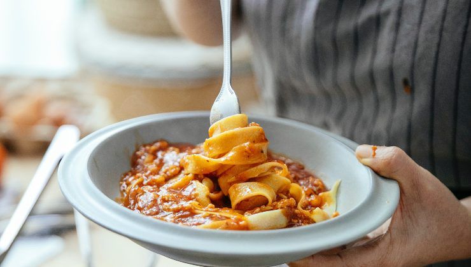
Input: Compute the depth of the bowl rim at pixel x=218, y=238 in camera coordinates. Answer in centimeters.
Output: 48.7 centimeters
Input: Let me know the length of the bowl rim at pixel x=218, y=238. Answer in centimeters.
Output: 22.0 centimeters
